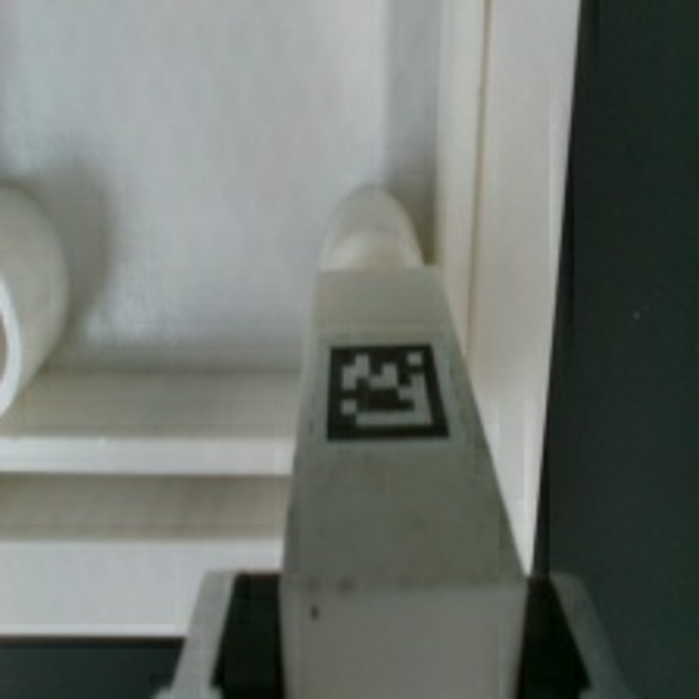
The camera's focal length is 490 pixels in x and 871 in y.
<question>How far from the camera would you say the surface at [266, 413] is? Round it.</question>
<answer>16 cm</answer>
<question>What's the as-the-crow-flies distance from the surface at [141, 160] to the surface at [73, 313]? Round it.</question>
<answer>4 cm</answer>
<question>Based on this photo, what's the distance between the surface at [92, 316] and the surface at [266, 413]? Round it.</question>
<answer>6 cm</answer>
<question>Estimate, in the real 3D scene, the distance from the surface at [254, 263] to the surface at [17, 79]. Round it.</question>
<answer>8 cm</answer>
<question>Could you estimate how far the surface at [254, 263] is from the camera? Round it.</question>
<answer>16 cm</answer>
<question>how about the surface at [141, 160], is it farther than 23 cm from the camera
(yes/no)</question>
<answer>no</answer>
